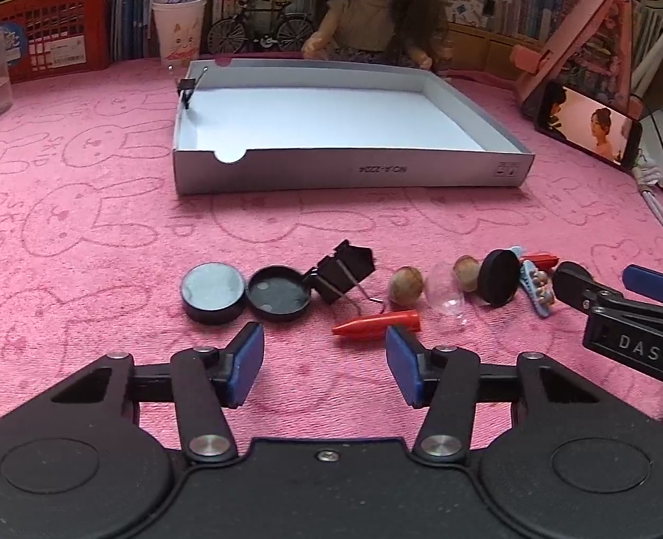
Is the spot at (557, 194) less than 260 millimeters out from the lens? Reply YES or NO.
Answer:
NO
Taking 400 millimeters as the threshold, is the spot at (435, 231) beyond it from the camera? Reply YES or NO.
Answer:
NO
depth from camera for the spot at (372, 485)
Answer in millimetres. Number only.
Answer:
54
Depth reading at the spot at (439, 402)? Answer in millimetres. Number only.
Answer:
77
